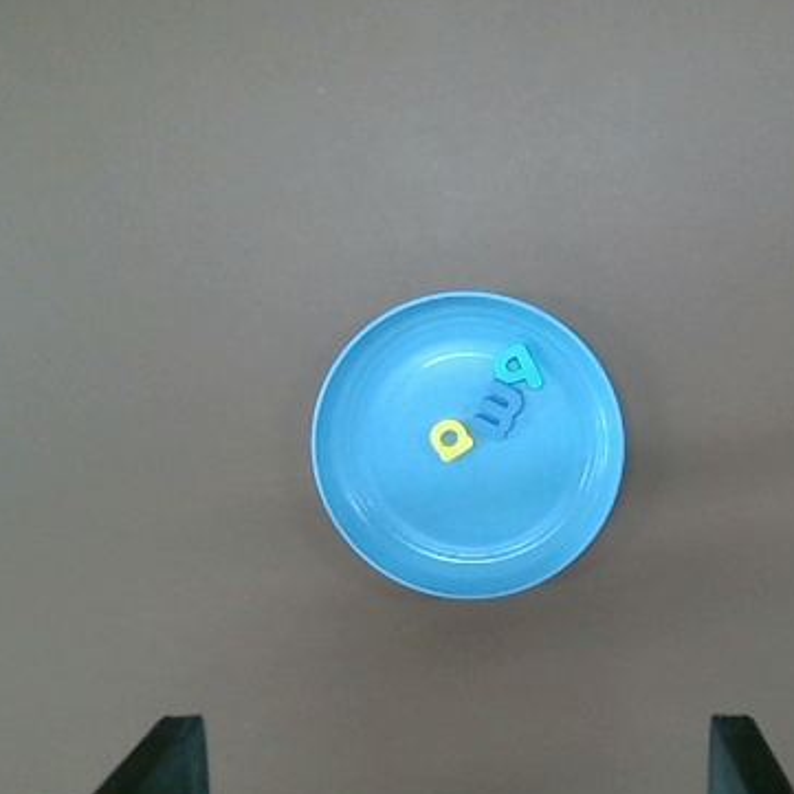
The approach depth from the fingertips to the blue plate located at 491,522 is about 39 cm.
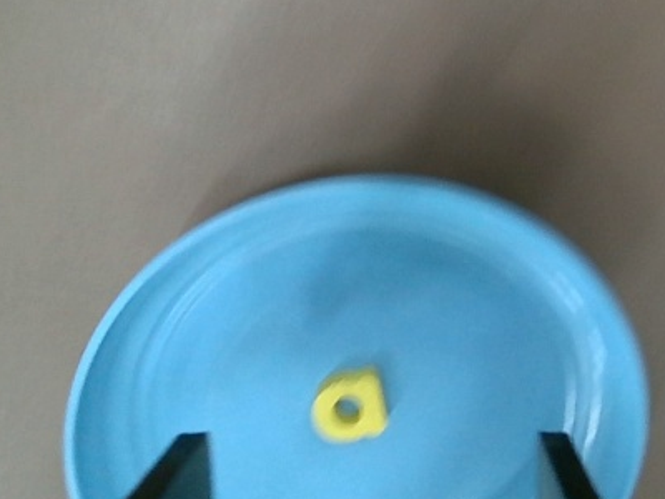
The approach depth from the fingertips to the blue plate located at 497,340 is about 7 cm.
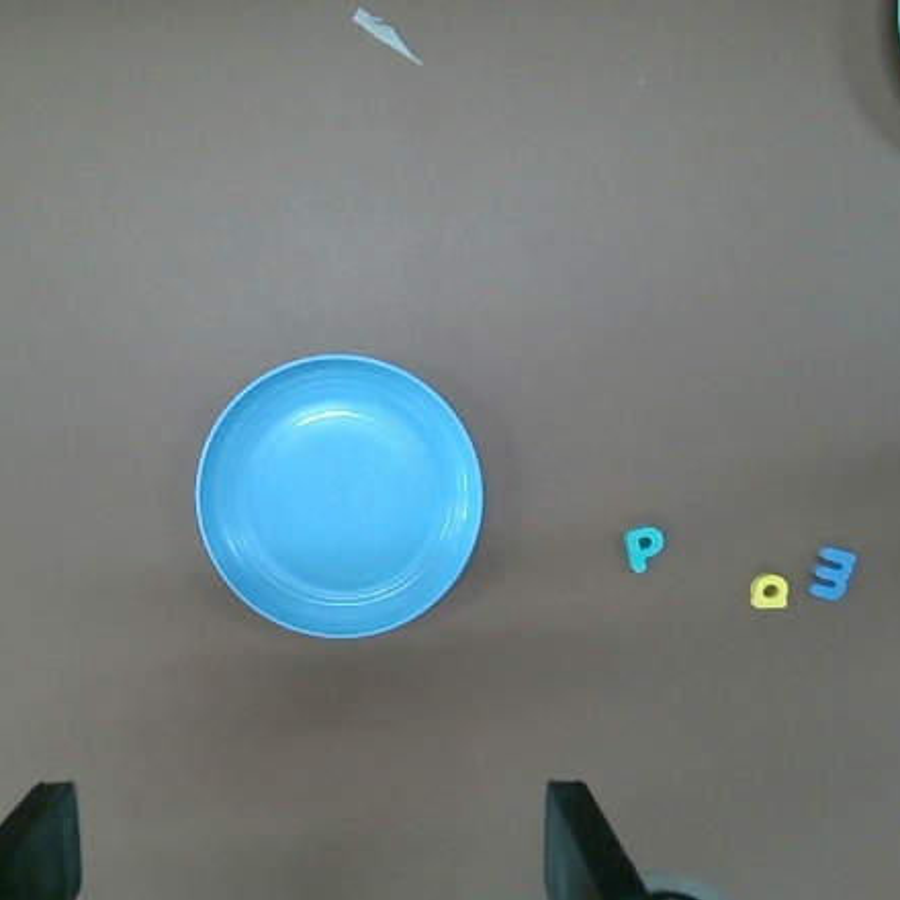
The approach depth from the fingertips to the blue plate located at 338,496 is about 40 cm.
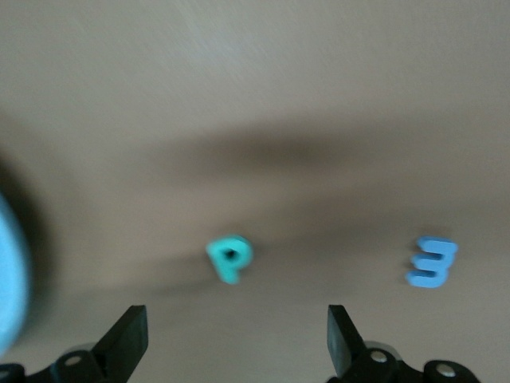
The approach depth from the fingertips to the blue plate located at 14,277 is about 2 cm.
